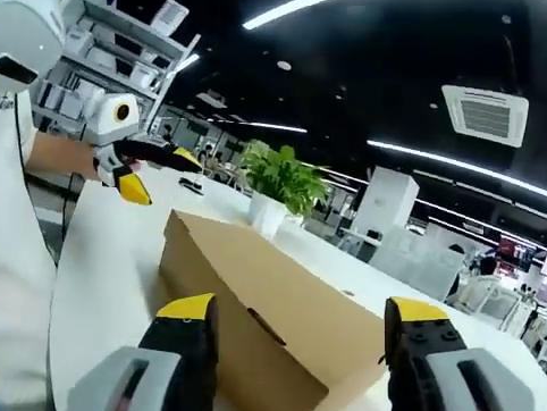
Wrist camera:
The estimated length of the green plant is 14.3 in.
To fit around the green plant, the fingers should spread 6.8 in.
